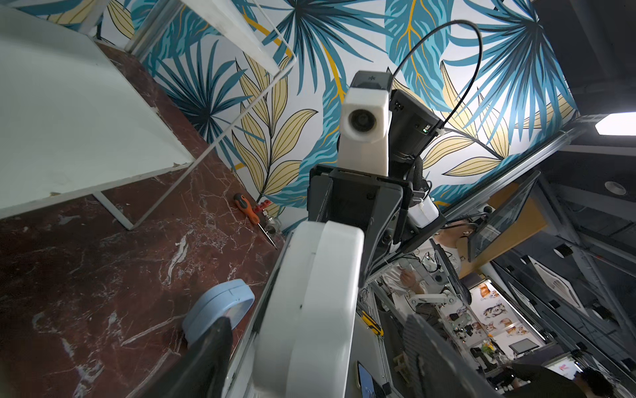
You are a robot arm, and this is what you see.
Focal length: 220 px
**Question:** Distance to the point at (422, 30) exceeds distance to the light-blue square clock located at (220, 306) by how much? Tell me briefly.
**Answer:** By about 315 millimeters.

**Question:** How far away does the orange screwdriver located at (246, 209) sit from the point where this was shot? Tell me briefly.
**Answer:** Estimated at 646 millimeters.

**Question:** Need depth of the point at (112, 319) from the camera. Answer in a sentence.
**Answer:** Its depth is about 279 millimeters.

